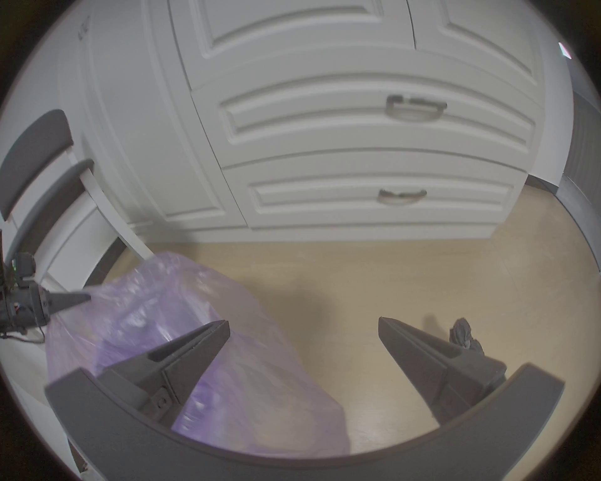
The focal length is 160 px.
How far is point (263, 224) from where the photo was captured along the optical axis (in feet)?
1.470

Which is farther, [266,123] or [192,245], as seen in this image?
[192,245]

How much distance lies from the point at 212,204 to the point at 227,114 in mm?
248

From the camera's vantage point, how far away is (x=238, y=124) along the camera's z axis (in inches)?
10.13

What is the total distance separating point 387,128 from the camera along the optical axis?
0.747ft

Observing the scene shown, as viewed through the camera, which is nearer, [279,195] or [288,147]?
[288,147]

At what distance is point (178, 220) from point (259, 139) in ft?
1.407

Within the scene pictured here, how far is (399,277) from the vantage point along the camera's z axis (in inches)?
14.08

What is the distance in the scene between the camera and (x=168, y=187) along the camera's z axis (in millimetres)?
387

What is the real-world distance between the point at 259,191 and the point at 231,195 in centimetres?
8.3

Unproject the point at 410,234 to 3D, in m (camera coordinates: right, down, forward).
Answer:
(0.313, -0.017, 0.408)

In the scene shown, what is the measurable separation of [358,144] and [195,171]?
14.88 inches

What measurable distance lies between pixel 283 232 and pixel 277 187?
0.508 feet

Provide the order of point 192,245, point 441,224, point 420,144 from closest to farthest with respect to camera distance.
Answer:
point 420,144
point 441,224
point 192,245

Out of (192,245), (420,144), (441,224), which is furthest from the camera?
(192,245)

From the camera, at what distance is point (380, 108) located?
0.676 ft

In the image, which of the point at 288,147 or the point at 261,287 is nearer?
the point at 288,147

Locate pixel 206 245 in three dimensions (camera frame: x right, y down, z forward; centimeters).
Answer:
(-36.4, 2.1, 57.1)

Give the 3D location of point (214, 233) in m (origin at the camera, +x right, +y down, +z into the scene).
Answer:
(-0.302, -0.025, 0.526)

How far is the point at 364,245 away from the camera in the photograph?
1.460 feet

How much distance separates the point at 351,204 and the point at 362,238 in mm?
131

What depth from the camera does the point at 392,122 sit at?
0.218m

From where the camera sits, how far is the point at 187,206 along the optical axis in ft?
1.435
